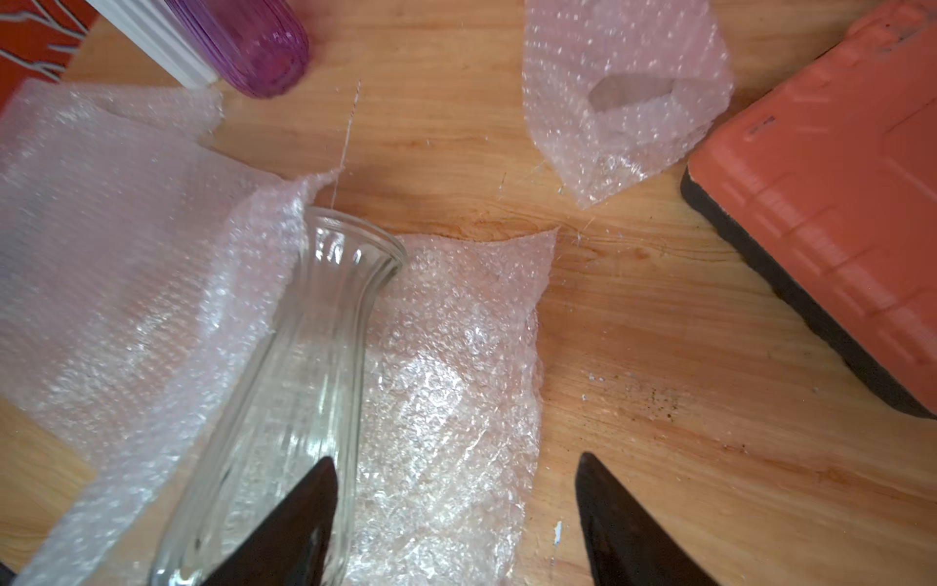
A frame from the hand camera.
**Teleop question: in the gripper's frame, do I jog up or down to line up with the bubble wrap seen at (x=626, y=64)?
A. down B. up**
B.

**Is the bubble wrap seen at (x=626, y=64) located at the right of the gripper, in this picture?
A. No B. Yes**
B.

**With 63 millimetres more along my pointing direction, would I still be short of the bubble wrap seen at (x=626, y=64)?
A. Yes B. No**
A.

